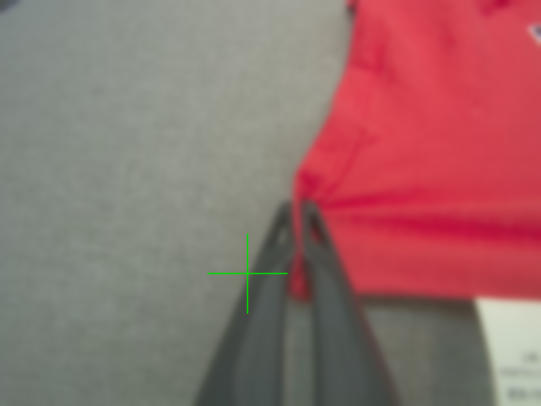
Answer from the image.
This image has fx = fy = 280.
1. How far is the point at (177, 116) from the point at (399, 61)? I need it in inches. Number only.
5.1
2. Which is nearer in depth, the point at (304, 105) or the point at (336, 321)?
point at (336, 321)
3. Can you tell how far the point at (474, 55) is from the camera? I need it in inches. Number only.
6.0
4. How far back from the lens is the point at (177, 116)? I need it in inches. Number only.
5.8
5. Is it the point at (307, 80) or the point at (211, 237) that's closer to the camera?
point at (211, 237)
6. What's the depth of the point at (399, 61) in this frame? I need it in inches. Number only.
5.9
